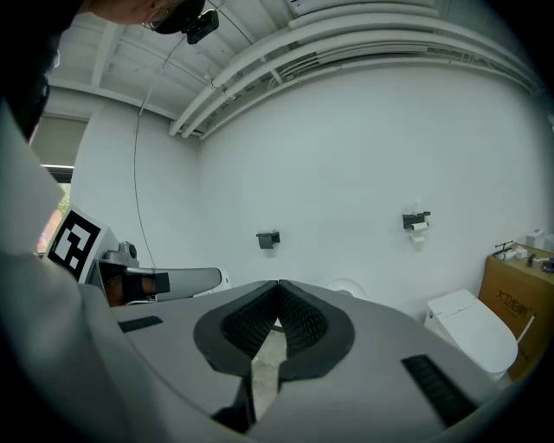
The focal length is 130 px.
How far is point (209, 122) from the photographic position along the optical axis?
1.65m

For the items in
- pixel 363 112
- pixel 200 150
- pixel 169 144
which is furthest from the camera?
pixel 200 150

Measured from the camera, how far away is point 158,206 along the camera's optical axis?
4.036ft

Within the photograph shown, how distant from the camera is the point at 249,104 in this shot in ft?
3.89

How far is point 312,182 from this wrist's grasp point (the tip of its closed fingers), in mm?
984

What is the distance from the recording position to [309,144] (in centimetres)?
98.5

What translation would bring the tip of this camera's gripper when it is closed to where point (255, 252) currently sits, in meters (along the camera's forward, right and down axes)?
(1.154, -0.208, 0.288)

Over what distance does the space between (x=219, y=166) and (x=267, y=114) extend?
824mm

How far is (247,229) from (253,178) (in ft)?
1.69

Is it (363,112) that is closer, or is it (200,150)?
(363,112)

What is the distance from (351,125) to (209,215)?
178.0cm

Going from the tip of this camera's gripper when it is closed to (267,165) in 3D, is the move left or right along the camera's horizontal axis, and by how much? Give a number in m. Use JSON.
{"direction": "left", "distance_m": 0.082}

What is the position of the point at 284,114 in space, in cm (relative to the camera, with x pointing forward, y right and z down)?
(107.5, 6.6, -99.9)

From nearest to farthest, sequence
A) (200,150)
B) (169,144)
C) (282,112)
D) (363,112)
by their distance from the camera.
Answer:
(363,112) → (282,112) → (169,144) → (200,150)

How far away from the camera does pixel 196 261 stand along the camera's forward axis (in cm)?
151.9

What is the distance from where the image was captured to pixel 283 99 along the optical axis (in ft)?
3.52

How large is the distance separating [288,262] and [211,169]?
1490 mm

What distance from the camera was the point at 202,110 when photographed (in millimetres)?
1297

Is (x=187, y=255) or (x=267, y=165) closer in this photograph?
(x=267, y=165)

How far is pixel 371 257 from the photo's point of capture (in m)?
0.80

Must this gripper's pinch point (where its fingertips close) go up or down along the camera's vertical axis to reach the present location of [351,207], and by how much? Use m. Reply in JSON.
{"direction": "up", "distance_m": 0.129}

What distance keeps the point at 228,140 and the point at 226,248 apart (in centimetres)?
131.0

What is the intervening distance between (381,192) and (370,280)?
0.64m

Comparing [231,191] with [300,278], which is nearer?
[300,278]

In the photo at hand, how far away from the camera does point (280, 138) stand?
110.5 cm

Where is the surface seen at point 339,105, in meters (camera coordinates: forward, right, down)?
(0.840, 0.525, -0.952)

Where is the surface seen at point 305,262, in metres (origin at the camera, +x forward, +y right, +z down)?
(1.027, 0.233, 0.367)
